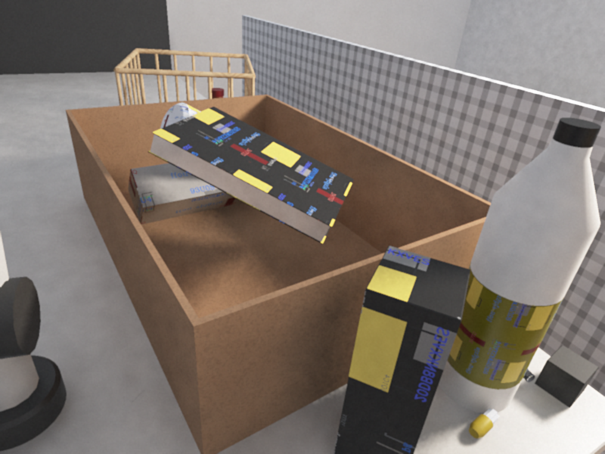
Is the bottle @ 523,268 set back farther from the camera than the box @ 400,352? Yes or no?
Answer: Yes
Range to the surface at 467,258? Answer in inches. Digits only.
Answer: 19.8
Give me the range from the camera to the cube @ 566,375. Answer in inches. Digits only.
Answer: 18.4
I want to know how far the surface at 241,405 is from the camera. Answer in inches. Digits only.
Answer: 15.2
depth of the plug @ 483,424
Answer in inches. Digits only.
Answer: 17.0
